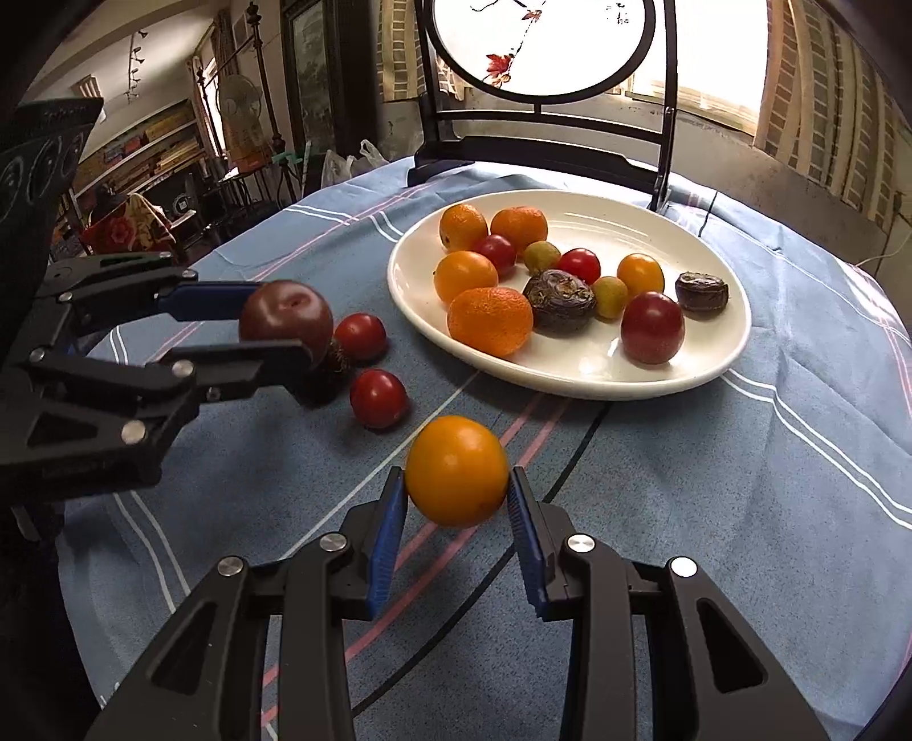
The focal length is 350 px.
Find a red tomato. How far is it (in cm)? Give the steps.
Position in the image: (378, 397)
Edges: (369, 370), (388, 427)
Size in pixels = sqrt((388 - 369)^2 + (427 - 370)^2) = 60 px
Actual size: about 3.0 cm
Distance = focal length * actual size / size in pixels = 350 * 3.0 / 60 = 17.5 cm
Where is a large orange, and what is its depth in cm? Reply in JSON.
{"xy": [463, 224], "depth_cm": 24.1}
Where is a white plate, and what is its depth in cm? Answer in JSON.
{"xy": [587, 363], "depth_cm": 18.5}
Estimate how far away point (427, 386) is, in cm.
19.4
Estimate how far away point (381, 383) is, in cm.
16.9
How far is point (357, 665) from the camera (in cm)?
10.1
